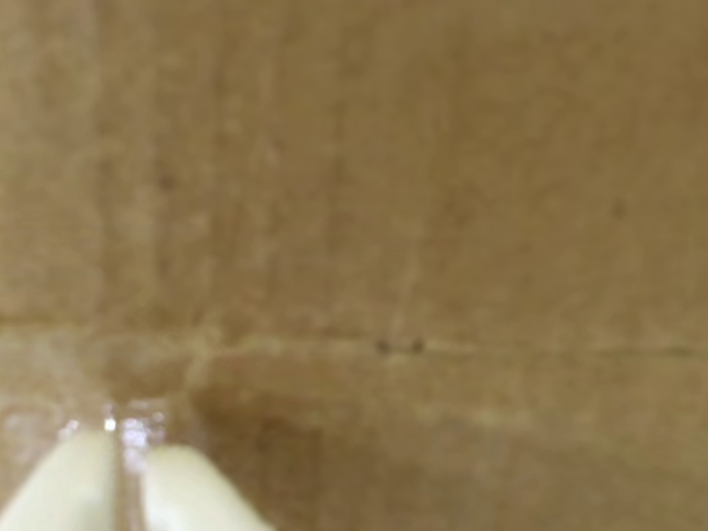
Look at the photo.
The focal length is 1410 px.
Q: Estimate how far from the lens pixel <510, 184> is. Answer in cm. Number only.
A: 9.1
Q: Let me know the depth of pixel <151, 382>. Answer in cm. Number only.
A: 9.3
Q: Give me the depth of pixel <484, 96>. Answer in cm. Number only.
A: 8.9
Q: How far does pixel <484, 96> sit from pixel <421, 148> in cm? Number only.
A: 0.5
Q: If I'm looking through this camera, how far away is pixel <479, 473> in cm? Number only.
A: 9.8
